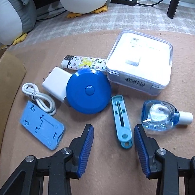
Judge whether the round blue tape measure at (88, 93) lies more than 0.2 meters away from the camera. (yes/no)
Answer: no
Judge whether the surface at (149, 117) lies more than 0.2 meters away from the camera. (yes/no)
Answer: no
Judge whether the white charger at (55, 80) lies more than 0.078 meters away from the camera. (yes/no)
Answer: yes
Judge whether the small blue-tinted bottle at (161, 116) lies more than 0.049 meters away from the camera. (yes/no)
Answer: yes
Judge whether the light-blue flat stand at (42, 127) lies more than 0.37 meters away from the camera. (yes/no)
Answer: no
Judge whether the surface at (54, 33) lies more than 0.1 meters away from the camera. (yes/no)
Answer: yes
